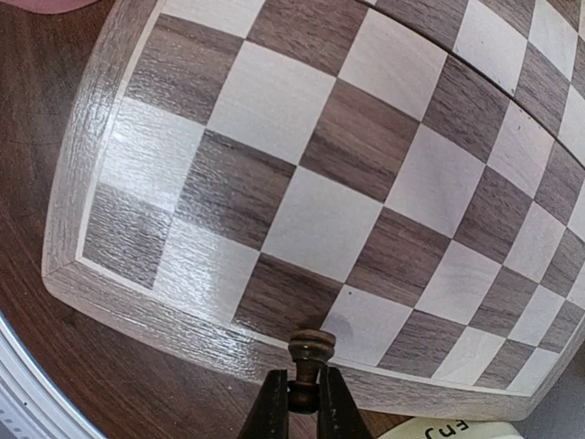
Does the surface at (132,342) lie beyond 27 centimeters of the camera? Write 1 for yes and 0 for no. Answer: 0
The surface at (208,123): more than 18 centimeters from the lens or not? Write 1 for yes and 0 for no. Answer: 0
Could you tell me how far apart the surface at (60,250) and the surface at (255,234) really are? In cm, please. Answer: Taking depth into account, the surface at (60,250) and the surface at (255,234) are 7.8 centimeters apart.
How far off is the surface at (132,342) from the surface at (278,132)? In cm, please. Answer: The straight-line distance between the surface at (278,132) and the surface at (132,342) is 12.4 centimeters.
